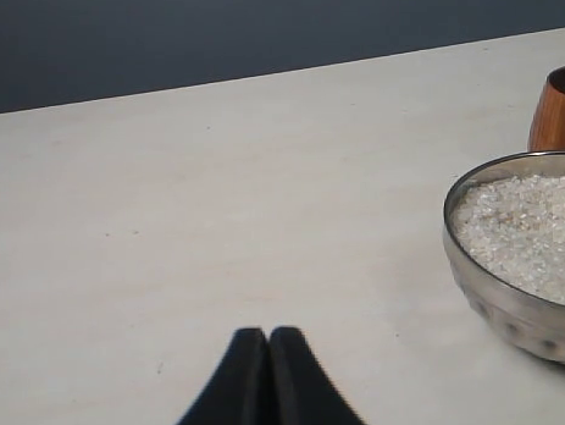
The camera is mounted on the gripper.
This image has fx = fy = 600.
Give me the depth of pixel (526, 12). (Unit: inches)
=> 35.9
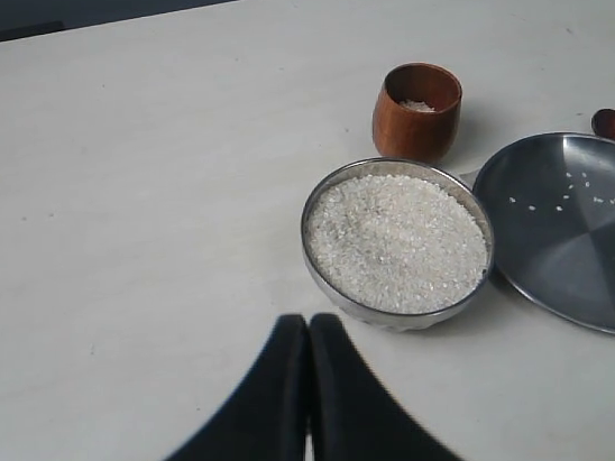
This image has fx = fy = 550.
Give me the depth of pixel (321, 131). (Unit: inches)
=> 21.5
